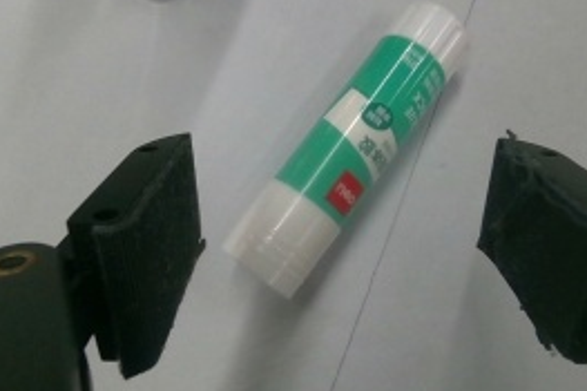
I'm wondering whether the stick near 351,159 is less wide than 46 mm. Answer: Yes
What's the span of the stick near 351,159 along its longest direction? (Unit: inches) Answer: My estimate is 3.8 in.
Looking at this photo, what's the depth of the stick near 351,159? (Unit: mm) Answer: 137 mm or so.
